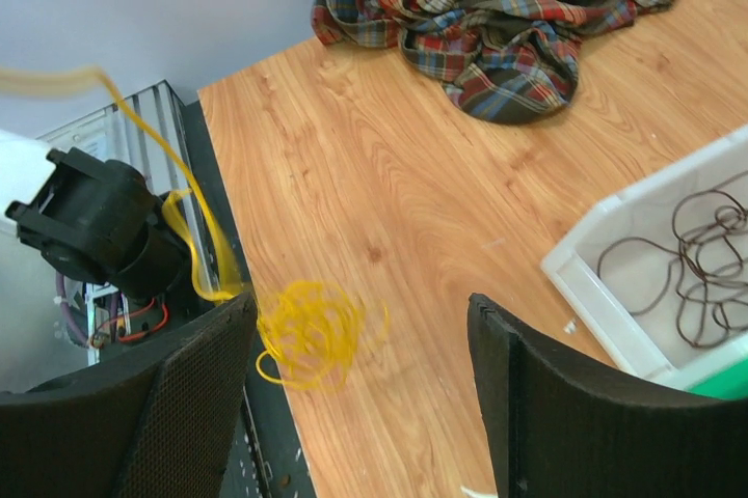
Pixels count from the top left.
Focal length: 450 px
Q: how far is the white plastic bin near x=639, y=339 away from the gripper tips
No need to be exact.
A: 23 centimeters
